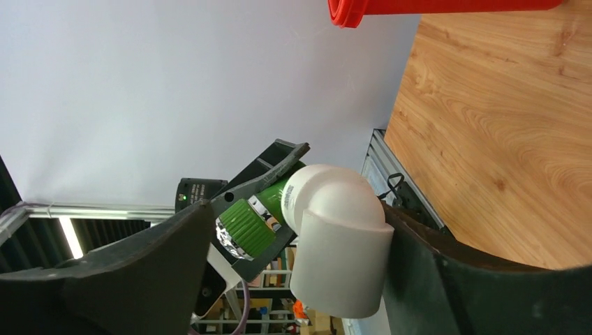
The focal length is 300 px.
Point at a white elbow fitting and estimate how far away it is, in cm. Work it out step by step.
Location: (331, 207)
Opposite edges: (319, 310), (346, 169)
Apparent size = √((346 - 319)² + (310 - 169)²) = 144 px
Real size ≈ 5.3 cm
Distance = focal length · real size / apparent size = 300 · 5.3 / 144 = 11.0 cm
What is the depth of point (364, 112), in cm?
75.7
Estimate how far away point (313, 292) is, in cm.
10.0
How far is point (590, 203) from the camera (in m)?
0.274
